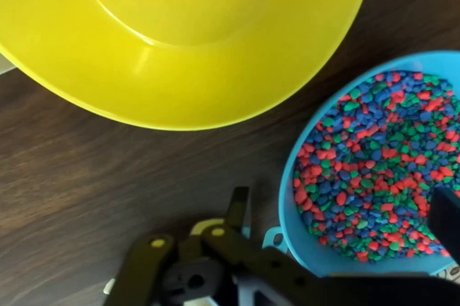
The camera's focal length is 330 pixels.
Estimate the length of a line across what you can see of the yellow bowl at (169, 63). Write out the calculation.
Real size ~ 13.7 cm
Edge pixels: (14, 64), (323, 64)
Apparent size = 323 - 14 = 309 px
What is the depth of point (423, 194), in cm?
25.2
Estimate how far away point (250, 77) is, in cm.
18.8
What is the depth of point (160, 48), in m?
0.20
